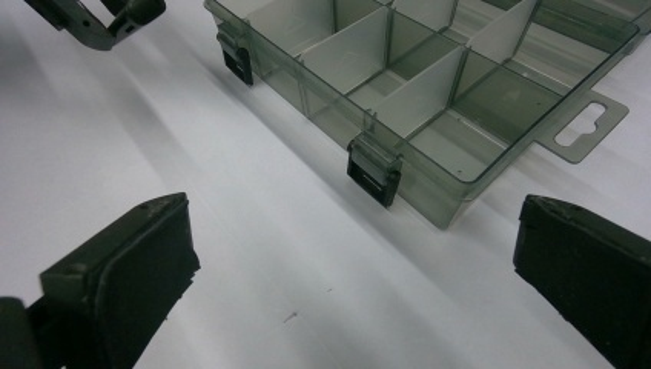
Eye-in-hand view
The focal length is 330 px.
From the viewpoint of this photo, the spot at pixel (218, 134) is 192 millimeters away.
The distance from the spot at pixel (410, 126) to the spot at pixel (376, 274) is 79 millimeters.
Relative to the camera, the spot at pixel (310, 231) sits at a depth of 155 millimeters.
